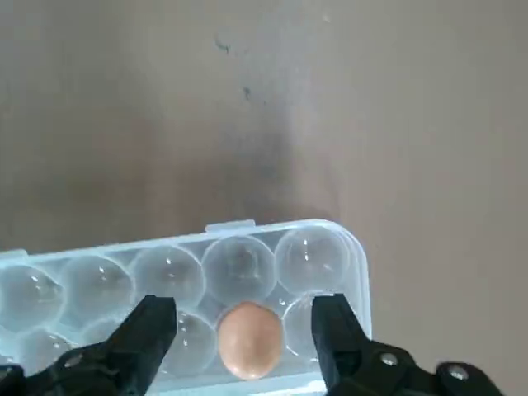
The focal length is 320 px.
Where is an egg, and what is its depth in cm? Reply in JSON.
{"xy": [249, 338], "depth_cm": 19.7}
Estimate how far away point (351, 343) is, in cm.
9.5
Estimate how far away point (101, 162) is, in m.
0.22
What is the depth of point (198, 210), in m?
0.23
